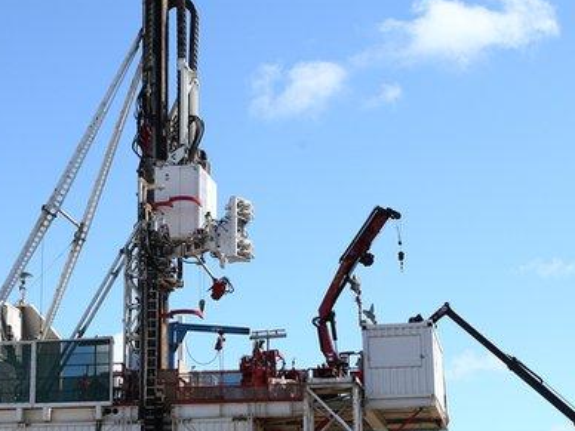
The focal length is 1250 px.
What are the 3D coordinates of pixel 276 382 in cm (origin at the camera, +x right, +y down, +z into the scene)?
(-37, 549, 4095)

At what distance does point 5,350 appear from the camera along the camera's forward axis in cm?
4245

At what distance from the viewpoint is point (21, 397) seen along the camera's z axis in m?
41.8

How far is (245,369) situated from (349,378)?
346cm

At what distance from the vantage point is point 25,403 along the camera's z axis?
4152 cm

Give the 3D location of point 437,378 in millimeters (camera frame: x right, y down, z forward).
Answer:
(4885, 5340, 41337)

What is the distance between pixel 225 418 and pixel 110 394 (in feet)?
13.0

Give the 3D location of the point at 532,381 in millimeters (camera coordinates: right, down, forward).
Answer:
(8577, 5861, 44834)

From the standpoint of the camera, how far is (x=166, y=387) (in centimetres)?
4104

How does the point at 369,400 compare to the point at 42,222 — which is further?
the point at 42,222

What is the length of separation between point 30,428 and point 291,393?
8926 millimetres

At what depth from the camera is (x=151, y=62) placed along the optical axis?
47.0 m

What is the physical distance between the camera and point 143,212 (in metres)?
44.1

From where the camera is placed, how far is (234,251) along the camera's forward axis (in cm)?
4385

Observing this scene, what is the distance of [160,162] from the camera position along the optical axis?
1813 inches

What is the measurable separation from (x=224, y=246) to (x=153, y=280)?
2824mm

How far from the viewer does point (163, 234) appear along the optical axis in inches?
1706

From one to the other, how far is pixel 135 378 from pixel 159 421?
2013 millimetres

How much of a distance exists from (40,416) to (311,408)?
9145 millimetres

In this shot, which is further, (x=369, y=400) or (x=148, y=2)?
(x=148, y=2)
